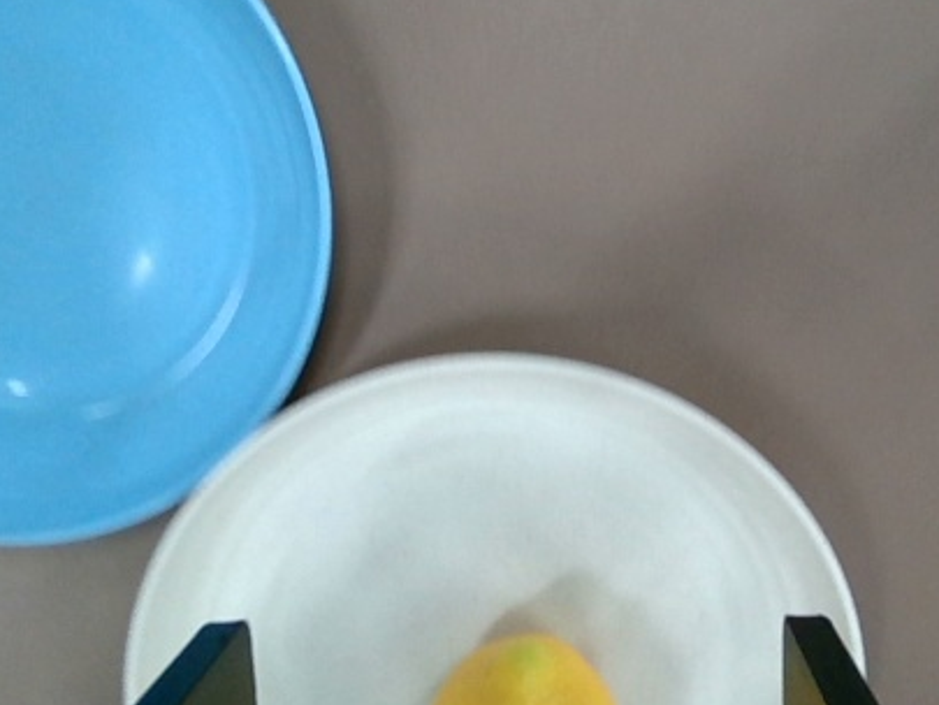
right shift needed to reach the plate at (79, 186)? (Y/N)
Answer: N
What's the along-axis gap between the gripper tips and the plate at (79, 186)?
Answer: It's 106 millimeters.
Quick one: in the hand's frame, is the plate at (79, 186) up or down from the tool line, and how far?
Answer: Go 83 millimeters up.
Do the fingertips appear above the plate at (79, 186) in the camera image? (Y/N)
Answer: N.
